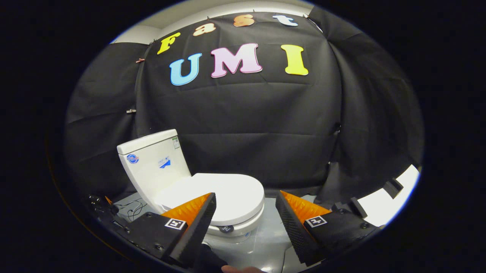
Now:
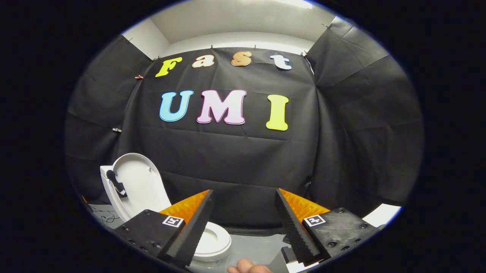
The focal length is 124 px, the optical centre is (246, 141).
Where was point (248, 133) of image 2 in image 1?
[268, 79]
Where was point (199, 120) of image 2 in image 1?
[213, 75]
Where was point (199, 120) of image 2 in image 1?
[214, 75]
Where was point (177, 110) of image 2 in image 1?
[189, 72]
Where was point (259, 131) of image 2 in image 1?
[279, 77]
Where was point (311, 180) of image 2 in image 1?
[340, 128]
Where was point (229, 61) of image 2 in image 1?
[231, 24]
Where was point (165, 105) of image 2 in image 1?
[175, 72]
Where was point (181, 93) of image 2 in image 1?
[189, 58]
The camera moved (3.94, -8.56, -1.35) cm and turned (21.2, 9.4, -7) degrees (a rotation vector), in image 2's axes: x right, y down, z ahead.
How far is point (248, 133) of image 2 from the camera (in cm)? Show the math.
Match in image 1: (268, 79)
Lens distortion: too large to triangulate
Estimated depth ≈ 85.4 cm
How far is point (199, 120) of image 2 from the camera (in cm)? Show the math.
Match in image 1: (214, 75)
Lens distortion: too large to triangulate
Estimated depth ≈ 87.9 cm
